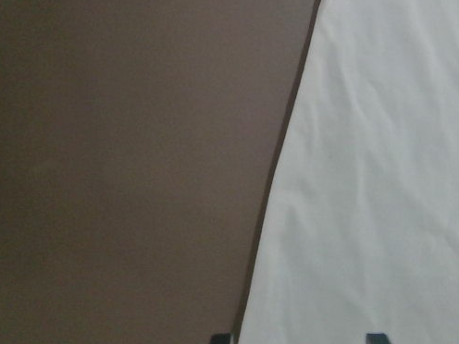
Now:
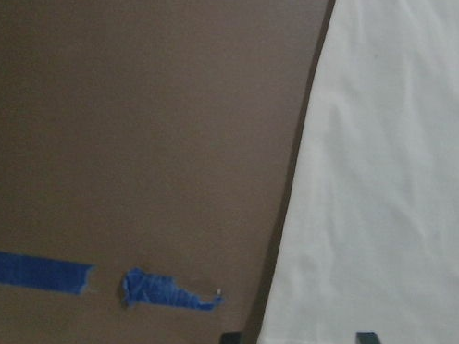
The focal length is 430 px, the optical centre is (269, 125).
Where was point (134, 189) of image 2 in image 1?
[103, 297]
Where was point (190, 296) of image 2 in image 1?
out of view
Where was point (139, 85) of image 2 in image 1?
[109, 199]
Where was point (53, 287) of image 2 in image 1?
out of view
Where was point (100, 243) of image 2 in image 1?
out of view
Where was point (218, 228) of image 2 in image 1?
[181, 329]
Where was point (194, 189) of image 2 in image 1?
[159, 293]
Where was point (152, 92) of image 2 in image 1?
[121, 204]
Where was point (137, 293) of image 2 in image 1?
out of view
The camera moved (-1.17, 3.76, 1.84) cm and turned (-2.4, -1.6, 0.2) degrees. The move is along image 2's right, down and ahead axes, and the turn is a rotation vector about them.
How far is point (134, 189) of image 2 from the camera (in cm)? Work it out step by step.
Same point in image 1: (103, 297)
Lens distortion: small
Without the rotation = (103, 297) rotated by (2.4, 1.6, -0.2) degrees = (120, 275)
Parallax in y = 275 − 189 = 86 px
Pixels from centre = 275 − 125 = 150 px
Depth = (focal length × move down − pixels from centre × move ahead) / parallax = (430 × 3.76 − 150 × 1.84) / 86 = (1616.8 − 276) / 86 = 1340.8 / 86 = 15.6 cm
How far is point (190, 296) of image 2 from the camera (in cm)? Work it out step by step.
Same point in image 1: out of view, so can't triangulate
Estimated depth ≈ 15.8 cm
